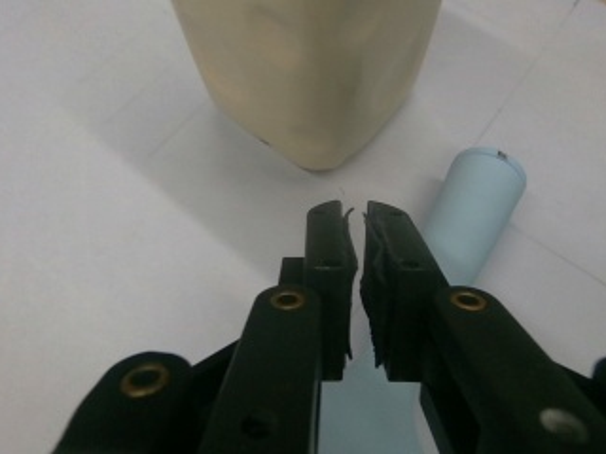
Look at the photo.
> The handle at (474, 214) is less than 34 cm from camera, true?
Yes.
> The cup at (309, 76) is less than 5 cm from camera, true?
No.
> The spot at (542, 97) is less than 40 cm from camera, true?
Yes.
> The spot at (224, 101) is less than 22 cm from camera, true?
Yes.
